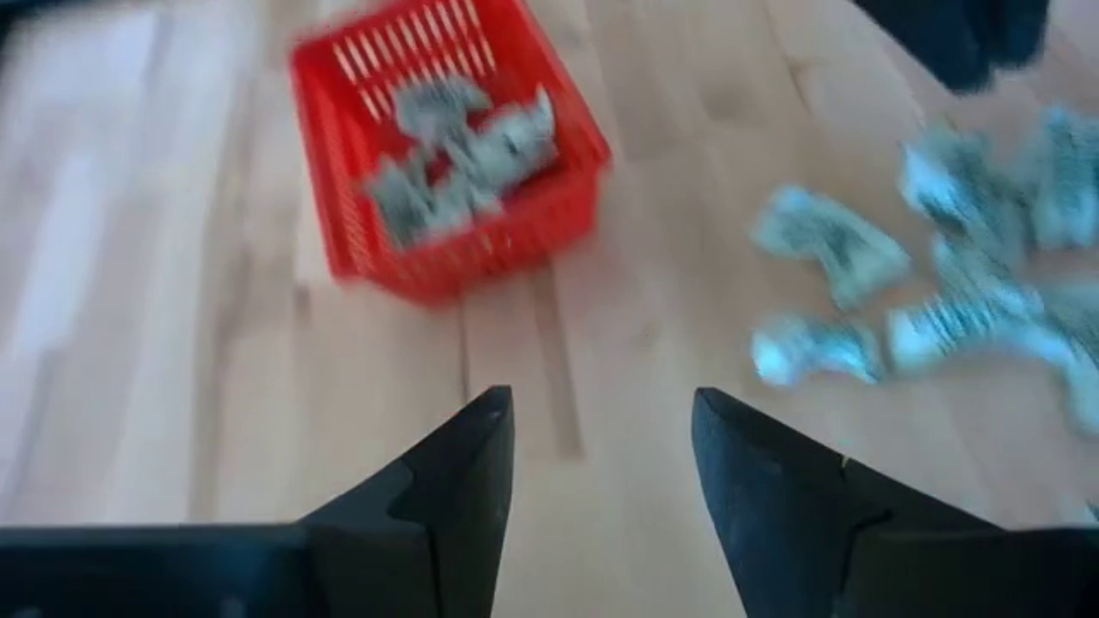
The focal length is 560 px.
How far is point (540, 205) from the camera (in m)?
0.208
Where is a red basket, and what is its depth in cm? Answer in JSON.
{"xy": [425, 40], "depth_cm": 28.5}
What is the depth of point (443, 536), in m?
0.062
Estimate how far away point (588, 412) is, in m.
0.222
